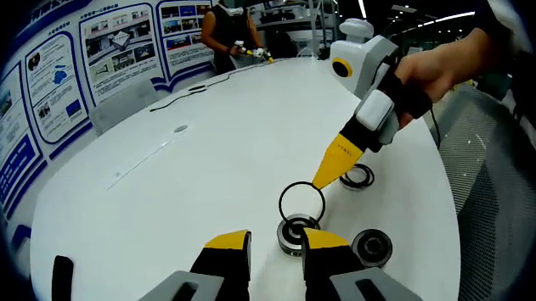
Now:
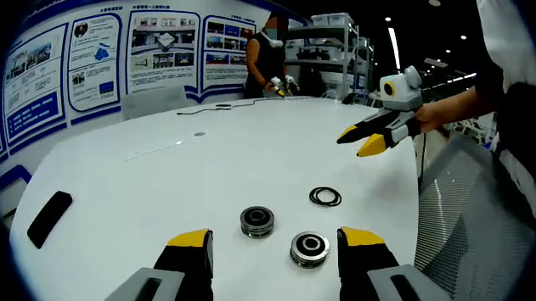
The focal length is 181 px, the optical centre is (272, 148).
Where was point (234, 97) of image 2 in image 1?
[204, 76]
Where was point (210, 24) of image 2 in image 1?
[163, 9]
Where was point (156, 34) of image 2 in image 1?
[110, 36]
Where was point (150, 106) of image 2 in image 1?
[121, 111]
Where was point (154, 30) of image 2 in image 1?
[106, 33]
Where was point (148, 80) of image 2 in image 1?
[113, 85]
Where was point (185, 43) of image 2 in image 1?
[142, 36]
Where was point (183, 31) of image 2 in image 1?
[137, 25]
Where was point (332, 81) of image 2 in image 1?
[301, 39]
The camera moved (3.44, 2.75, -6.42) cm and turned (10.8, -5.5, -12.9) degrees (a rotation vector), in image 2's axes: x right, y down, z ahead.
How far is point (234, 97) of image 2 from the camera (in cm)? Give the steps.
Match in image 1: (204, 76)
Lens distortion: too large to triangulate
Depth ≈ 261.5 cm
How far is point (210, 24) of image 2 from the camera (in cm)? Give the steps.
Match in image 1: (163, 9)
Lens distortion: too large to triangulate
Depth ≈ 184.1 cm
